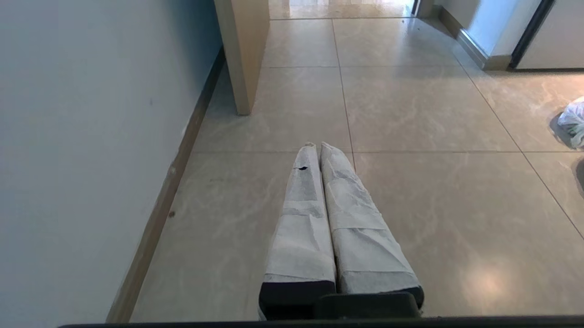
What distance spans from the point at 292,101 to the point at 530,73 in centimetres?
115.1

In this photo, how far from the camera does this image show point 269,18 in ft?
6.34

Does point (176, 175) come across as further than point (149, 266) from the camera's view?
Yes

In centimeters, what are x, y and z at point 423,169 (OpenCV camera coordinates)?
(44.5, 0.0, 101.6)

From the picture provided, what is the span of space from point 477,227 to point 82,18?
1085 millimetres

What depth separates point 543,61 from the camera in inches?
53.61

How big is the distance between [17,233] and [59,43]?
32.4 centimetres

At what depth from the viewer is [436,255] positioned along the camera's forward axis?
0.80 m

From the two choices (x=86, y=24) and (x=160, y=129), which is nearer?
(x=86, y=24)

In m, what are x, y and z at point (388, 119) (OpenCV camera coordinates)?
(0.386, -0.203, 1.203)

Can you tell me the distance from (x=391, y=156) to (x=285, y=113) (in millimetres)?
461

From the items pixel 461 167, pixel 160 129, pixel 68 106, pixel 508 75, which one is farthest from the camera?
pixel 508 75

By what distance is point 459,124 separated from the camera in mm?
1169

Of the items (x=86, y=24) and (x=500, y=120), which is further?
(x=500, y=120)

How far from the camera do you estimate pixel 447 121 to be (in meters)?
1.18

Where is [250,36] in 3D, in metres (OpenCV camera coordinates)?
(-0.172, -0.538, 1.198)

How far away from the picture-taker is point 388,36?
1.72 metres

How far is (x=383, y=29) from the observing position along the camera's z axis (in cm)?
179.2

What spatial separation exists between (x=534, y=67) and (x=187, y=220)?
1657mm

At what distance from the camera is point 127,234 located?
2.343 ft

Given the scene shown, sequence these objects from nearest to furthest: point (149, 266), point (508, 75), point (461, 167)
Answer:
point (149, 266)
point (461, 167)
point (508, 75)

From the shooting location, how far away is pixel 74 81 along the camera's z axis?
0.55 meters

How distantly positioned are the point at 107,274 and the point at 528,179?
1.24 m
